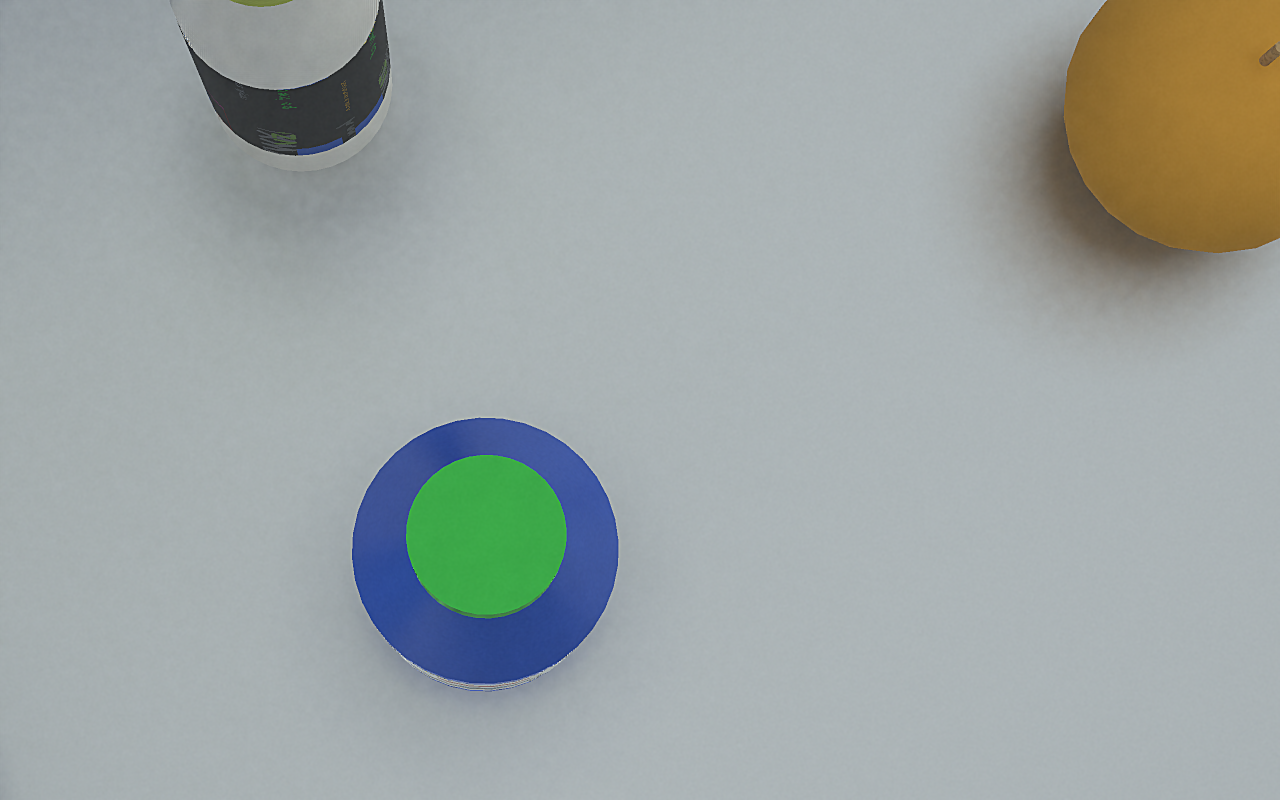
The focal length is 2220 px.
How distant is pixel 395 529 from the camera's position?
433 millimetres

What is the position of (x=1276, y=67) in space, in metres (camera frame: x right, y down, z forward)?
(0.140, -0.073, 0.487)

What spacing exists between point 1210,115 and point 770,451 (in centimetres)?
12.8

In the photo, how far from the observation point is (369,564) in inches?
17.32

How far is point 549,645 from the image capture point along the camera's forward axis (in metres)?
0.440

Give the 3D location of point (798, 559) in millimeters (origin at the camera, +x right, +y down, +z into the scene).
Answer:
(38, 38, 528)

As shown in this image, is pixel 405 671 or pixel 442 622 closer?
pixel 442 622

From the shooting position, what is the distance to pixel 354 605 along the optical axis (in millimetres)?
519

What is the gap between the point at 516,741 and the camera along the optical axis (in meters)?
0.517

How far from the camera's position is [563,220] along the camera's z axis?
21.12 inches

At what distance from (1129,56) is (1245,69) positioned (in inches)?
1.01

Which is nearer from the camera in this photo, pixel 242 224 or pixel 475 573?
pixel 475 573

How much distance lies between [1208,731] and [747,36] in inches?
7.95

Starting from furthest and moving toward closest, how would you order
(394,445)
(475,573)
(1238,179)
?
(394,445), (1238,179), (475,573)

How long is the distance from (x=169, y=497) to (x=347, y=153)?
0.092 metres

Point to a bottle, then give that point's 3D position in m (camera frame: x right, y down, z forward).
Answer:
(485,553), at (-0.029, 0.029, 0.414)

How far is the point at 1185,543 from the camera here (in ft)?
1.757

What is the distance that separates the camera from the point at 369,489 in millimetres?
447
